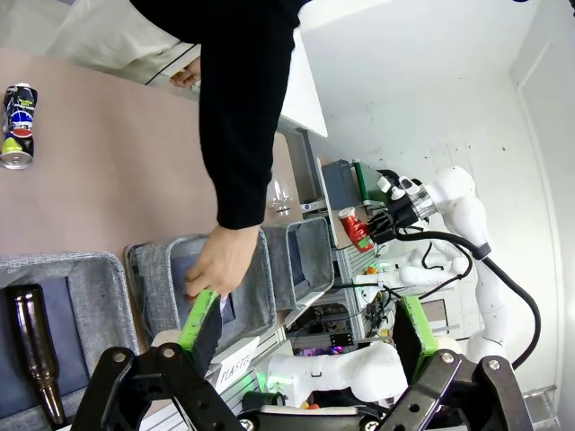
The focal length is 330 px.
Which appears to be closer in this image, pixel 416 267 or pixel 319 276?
pixel 319 276

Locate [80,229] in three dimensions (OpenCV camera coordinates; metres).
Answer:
(-0.311, 0.014, 0.421)

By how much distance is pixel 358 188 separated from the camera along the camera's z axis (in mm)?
2088

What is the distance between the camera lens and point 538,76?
2.272m

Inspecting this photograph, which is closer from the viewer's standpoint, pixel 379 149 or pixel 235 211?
pixel 235 211

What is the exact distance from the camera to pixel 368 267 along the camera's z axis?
7.649ft

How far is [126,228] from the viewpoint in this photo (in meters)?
0.503

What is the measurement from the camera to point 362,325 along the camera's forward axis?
6.274ft

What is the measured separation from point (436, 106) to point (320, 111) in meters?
2.329

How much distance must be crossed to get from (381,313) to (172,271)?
74.88 inches

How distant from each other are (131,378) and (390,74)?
3339 millimetres

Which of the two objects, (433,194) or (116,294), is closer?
(116,294)

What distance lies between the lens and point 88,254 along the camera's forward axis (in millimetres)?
330

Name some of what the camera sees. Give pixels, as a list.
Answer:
- black cable (445, 238)

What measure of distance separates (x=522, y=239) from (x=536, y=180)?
26.23 inches

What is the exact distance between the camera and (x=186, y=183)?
0.662 m

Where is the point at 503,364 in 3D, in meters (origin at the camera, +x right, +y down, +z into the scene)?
(0.074, 0.049, 0.087)

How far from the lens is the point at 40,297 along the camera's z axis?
0.306 meters
